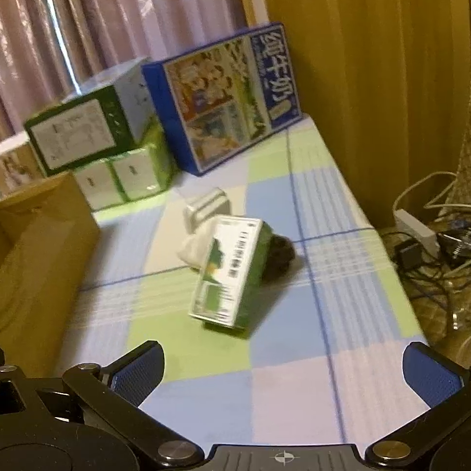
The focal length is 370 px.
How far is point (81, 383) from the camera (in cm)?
7.5
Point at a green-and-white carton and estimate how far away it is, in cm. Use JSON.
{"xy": [229, 283], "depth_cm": 36.5}
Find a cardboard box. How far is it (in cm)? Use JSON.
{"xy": [223, 96], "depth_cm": 61.3}
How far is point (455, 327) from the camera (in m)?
0.525
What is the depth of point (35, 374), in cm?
33.4
